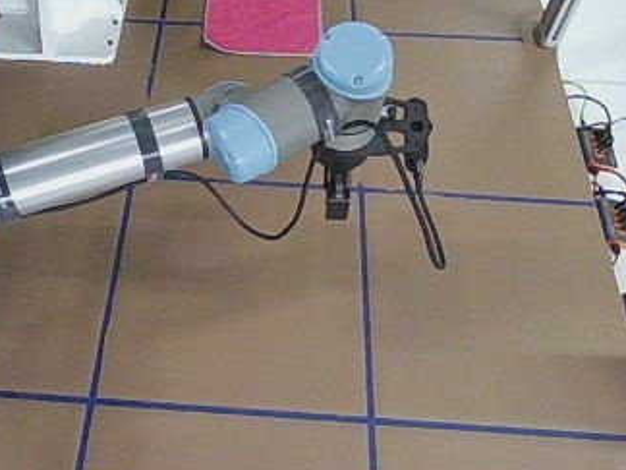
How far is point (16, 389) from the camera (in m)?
1.028
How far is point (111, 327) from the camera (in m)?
1.085
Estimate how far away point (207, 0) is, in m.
1.514
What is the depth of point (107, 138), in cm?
77.3
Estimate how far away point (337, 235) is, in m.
1.184
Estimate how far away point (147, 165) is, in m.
0.789
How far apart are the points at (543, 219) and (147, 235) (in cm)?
66.4
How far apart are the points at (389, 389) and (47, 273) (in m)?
0.555
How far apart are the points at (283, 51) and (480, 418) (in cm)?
77.6
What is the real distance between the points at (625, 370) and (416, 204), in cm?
39.5
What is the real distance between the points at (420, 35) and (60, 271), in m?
0.859
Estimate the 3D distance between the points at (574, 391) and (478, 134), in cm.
48.8
